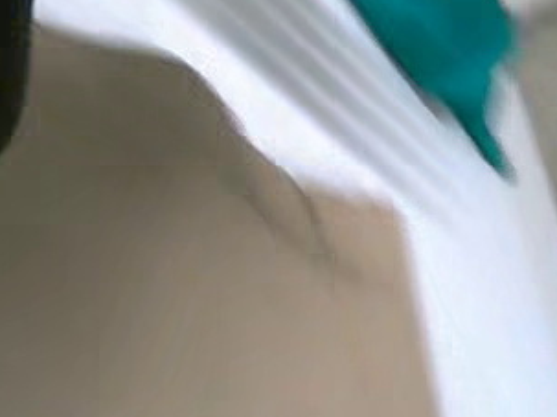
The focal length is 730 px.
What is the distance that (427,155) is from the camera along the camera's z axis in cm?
43.5

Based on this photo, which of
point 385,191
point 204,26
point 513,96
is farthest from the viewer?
point 513,96

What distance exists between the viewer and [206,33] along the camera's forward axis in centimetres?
28.4

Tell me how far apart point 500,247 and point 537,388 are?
0.10 meters

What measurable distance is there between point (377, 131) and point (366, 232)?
0.08m

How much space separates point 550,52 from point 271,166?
0.68 m

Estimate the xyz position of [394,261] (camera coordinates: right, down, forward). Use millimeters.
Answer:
(54, 24, 336)

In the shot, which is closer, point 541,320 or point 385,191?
point 385,191

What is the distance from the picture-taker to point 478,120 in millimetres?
493

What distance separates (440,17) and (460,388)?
27.3cm

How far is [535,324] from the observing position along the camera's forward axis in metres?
0.49

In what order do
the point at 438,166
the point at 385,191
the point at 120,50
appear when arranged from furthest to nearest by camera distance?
the point at 438,166, the point at 385,191, the point at 120,50

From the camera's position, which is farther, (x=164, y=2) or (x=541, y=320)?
(x=541, y=320)

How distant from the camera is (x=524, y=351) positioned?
445 mm

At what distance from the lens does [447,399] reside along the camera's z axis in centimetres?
32.8

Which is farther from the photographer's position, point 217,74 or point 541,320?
point 541,320

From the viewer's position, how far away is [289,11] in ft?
1.16

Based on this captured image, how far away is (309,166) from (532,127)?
22.77 inches

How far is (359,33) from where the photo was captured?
0.42 meters

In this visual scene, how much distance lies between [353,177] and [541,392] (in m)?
0.20

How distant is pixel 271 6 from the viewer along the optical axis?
0.34 meters

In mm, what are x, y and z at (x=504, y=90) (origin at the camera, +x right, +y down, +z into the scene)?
(244, -126, 759)

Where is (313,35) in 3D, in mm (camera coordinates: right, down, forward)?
(18, -89, 366)
